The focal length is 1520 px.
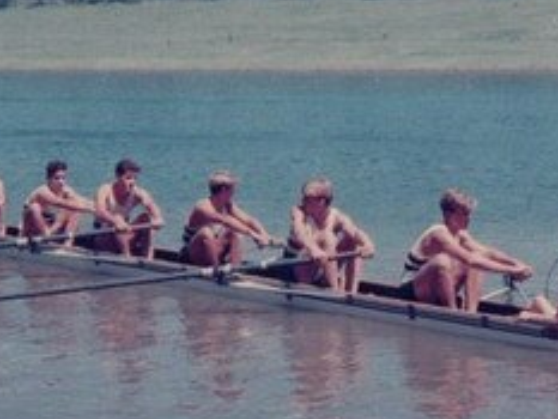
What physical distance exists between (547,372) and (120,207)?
26.4 ft

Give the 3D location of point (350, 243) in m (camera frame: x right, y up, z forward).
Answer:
(0.84, -0.39, 17.70)

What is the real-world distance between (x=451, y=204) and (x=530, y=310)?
4.46ft

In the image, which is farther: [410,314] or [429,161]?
[429,161]

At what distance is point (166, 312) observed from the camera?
60.9ft

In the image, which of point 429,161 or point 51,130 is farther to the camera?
point 51,130

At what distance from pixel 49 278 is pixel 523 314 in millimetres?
8398

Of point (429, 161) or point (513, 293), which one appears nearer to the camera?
point (513, 293)

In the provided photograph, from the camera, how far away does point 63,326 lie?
17.7 m

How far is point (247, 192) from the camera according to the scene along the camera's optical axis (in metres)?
33.9

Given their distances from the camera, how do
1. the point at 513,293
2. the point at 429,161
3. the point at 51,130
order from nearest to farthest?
the point at 513,293 → the point at 429,161 → the point at 51,130

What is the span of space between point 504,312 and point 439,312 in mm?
673

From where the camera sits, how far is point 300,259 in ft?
58.0

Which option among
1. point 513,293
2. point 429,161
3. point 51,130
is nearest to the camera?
point 513,293

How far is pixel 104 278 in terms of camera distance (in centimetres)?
2048

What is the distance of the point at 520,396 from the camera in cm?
1368

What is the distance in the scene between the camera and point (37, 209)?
71.6 feet

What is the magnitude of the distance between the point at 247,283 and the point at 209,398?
4599mm

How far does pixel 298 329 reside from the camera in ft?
55.6

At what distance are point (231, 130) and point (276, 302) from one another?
3531cm

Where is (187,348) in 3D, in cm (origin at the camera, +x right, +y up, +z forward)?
(-96, -147, 1629)

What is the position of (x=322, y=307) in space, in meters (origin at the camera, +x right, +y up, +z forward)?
(0.50, -1.12, 17.42)

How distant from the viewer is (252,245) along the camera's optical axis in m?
24.9
